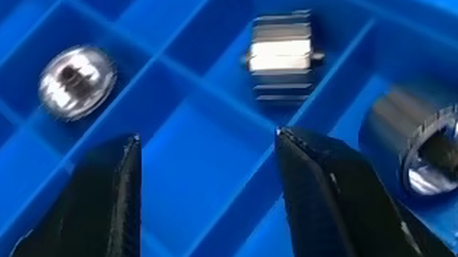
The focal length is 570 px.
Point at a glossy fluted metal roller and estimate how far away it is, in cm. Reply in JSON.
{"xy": [424, 133], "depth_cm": 17.4}
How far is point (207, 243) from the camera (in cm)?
18.0
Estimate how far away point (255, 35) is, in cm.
21.1
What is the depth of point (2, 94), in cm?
24.2
